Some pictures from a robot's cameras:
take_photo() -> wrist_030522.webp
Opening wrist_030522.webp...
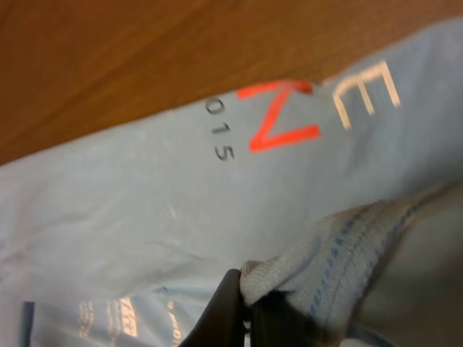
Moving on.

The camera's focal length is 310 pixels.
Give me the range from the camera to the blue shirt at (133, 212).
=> Around 274 millimetres
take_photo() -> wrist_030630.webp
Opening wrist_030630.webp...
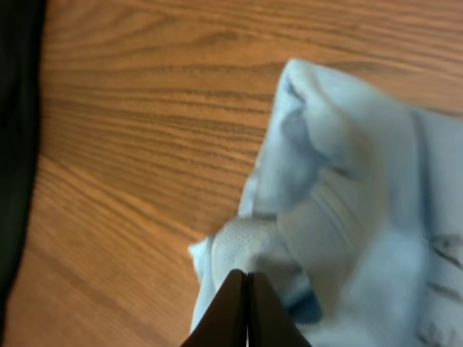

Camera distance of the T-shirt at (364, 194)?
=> Around 145 millimetres
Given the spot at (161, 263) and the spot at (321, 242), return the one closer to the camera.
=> The spot at (321, 242)
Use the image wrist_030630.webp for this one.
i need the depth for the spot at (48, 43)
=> Around 252 millimetres
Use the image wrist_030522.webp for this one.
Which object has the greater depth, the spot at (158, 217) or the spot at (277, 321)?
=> The spot at (158, 217)
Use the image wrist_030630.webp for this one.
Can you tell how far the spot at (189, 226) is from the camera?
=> Around 194 millimetres
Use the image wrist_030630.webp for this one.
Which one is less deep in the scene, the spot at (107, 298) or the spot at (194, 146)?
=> The spot at (194, 146)
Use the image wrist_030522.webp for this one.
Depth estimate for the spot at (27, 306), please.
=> Around 379 millimetres
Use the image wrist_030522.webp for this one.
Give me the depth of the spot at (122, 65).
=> Around 282 millimetres
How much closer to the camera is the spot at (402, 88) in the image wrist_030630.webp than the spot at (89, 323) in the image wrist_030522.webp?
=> 166 millimetres
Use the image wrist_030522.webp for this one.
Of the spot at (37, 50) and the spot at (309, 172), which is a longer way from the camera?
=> The spot at (37, 50)
